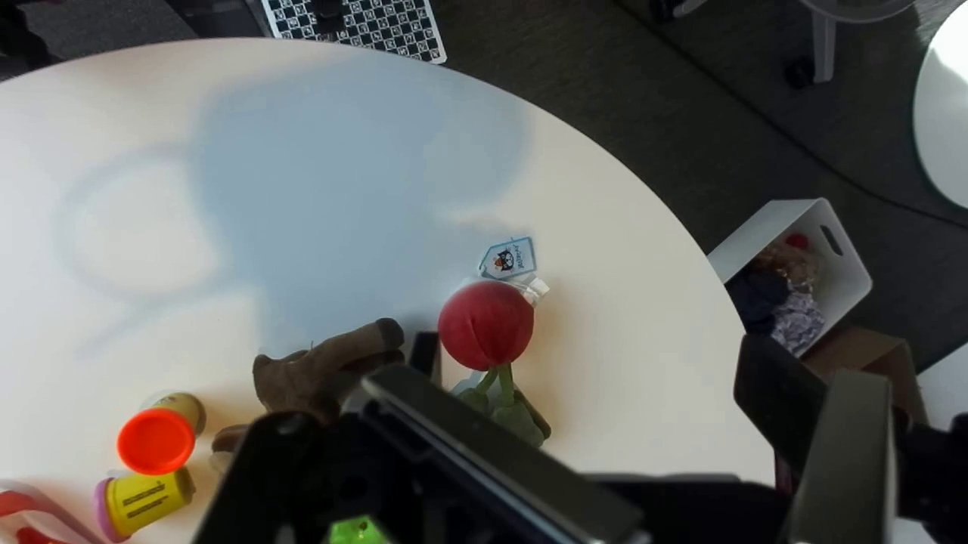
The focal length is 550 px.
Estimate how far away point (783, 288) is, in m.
1.233
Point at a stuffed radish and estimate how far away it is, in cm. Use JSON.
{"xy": [486, 323], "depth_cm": 43.1}
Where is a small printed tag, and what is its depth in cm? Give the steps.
Pixel: (508, 259)
Opposite edges: (478, 267), (534, 252)
Apparent span = sqrt((534 - 478)^2 + (267 - 252)^2) = 58 px
Physical span: about 5.2 cm
Depth = focal length * physical span / apparent span = 550 * 5.2 / 58 = 49.3 cm
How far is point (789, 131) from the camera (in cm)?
130.8
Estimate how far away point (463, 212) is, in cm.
48.6
